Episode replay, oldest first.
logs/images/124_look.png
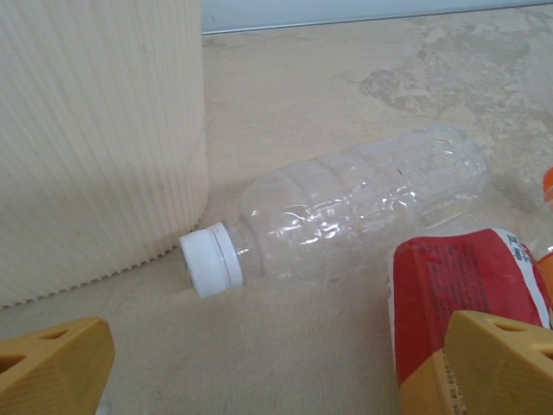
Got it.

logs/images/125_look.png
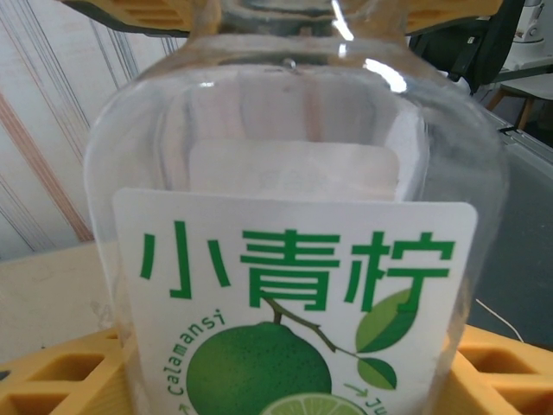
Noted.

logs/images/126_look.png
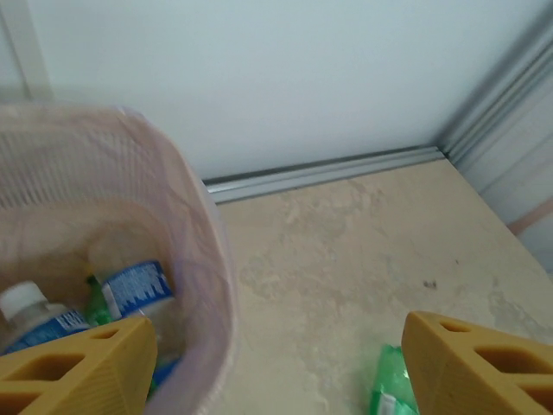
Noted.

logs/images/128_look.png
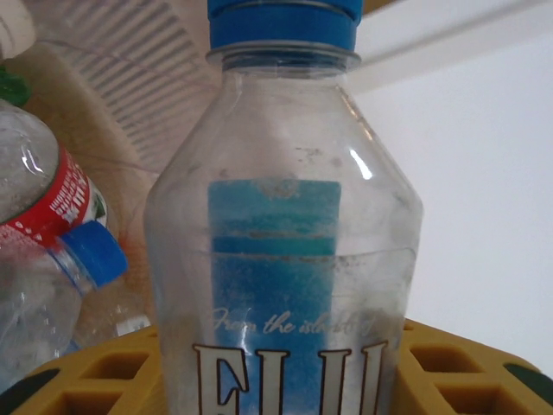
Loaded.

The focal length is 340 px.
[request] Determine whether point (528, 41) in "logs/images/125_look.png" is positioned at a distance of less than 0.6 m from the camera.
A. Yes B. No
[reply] B.
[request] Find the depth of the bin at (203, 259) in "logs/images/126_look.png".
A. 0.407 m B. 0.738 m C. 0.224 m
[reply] C.
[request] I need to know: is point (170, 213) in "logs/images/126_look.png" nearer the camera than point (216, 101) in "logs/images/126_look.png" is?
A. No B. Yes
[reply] B.
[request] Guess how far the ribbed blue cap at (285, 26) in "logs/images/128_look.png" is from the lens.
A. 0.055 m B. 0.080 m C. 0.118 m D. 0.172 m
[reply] A.
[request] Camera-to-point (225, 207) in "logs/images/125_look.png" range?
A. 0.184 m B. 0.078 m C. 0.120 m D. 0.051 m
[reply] D.
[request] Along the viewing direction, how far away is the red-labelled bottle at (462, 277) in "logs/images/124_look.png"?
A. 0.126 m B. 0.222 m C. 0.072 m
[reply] A.
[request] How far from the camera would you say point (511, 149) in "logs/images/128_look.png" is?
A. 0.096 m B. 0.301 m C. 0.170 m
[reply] B.
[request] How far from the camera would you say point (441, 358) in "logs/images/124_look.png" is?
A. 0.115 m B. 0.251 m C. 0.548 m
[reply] A.
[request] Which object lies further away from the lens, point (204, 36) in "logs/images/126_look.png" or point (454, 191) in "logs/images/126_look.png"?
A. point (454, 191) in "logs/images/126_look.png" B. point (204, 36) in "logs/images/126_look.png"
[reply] A.
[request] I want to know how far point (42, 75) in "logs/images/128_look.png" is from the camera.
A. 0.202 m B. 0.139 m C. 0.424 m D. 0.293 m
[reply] A.
